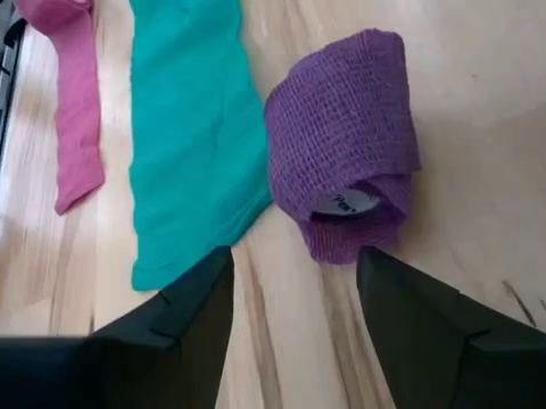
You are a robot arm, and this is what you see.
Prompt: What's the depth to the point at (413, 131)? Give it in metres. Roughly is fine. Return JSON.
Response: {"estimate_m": 0.13}

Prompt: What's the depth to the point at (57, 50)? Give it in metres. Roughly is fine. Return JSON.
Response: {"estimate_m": 0.36}

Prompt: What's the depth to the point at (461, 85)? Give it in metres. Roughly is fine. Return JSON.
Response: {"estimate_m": 0.15}

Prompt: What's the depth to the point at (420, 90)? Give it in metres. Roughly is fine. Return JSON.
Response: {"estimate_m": 0.16}

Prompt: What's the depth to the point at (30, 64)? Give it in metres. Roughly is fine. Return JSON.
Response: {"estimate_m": 0.39}

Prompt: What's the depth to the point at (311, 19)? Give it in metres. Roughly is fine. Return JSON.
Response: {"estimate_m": 0.20}

